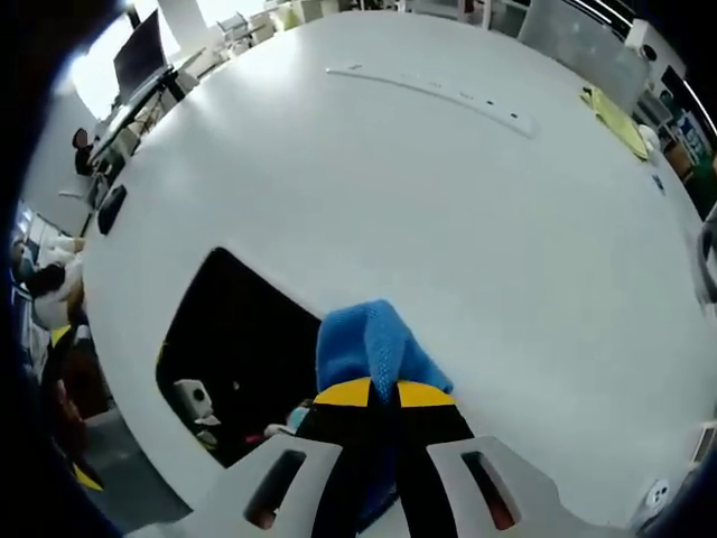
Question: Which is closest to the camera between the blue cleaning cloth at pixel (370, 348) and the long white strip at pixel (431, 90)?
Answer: blue cleaning cloth

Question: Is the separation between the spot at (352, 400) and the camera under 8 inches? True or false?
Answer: True

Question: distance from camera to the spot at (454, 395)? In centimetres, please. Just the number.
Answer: 13.5

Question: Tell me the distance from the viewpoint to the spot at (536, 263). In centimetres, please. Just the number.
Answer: 15.6

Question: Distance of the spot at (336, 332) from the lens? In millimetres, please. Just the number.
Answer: 129

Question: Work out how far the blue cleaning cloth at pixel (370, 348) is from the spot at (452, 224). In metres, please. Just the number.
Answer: 0.111

